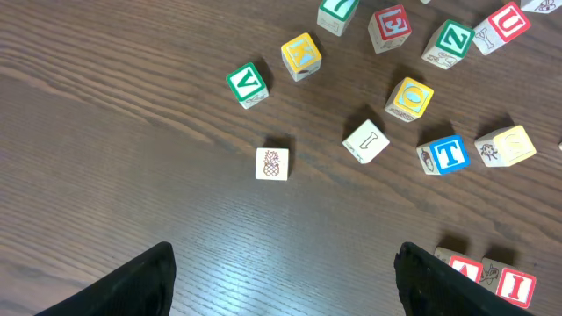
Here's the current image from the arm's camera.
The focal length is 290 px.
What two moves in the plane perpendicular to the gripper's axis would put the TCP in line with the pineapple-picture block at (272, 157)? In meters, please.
0.01 m left / 0.05 m down
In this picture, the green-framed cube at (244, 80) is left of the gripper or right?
Left
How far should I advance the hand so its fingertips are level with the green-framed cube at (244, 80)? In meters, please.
0.21 m
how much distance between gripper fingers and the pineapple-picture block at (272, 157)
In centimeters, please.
18 cm
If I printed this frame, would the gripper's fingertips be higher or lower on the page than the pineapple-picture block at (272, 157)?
Lower
